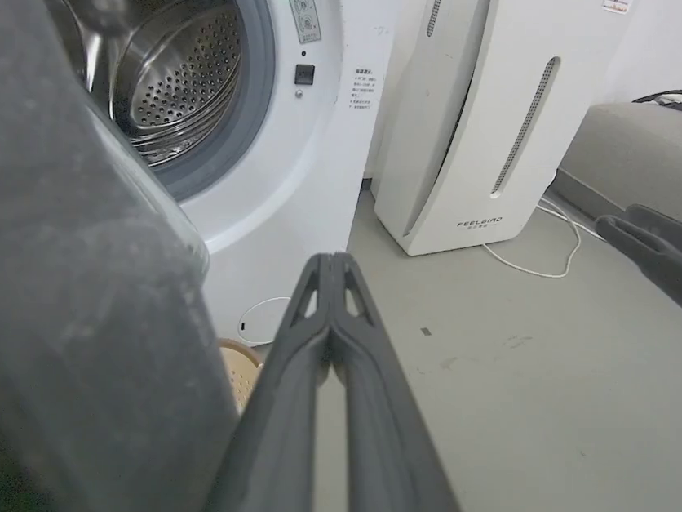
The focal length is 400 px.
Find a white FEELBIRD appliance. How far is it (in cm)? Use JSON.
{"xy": [498, 105], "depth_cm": 76.7}
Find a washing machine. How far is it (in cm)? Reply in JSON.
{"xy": [311, 185], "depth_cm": 51.8}
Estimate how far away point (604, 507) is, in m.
0.582
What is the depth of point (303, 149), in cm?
49.9
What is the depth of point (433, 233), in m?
0.955
